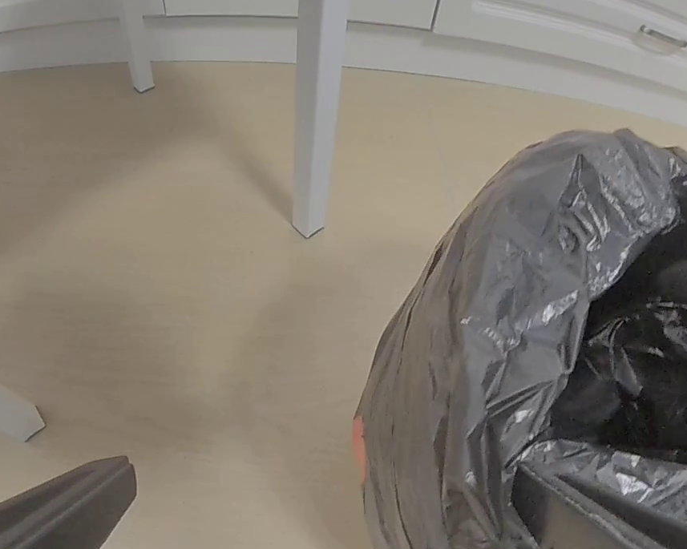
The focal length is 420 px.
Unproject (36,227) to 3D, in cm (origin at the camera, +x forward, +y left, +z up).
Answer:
(40.5, 35.4, 5.4)

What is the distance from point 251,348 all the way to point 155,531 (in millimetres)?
173

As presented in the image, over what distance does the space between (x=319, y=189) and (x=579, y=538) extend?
1.150 ft

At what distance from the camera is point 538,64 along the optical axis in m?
0.621

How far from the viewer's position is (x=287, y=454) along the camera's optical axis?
318 millimetres

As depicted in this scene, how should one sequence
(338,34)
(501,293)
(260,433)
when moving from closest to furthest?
(501,293), (338,34), (260,433)

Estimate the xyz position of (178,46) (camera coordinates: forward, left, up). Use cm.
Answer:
(58.3, 26.2, 36.6)

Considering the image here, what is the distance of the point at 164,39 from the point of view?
568mm

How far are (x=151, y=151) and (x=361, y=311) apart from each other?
33.7cm

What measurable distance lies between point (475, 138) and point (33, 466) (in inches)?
25.47

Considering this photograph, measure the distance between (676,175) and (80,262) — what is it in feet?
1.620

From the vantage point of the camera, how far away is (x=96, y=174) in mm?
456

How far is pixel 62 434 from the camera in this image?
29.7 cm

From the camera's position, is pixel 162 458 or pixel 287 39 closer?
pixel 162 458

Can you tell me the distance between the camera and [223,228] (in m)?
0.431

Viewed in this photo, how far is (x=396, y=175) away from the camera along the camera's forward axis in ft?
1.658

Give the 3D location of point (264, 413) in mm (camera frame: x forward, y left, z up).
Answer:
(334, 66, -117)

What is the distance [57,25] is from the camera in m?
0.514

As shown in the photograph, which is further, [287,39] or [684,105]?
[684,105]

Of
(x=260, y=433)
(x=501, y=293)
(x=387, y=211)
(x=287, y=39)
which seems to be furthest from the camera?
(x=287, y=39)

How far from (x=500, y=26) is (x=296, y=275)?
501mm

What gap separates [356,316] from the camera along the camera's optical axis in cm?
39.3

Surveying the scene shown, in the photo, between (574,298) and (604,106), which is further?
(604,106)
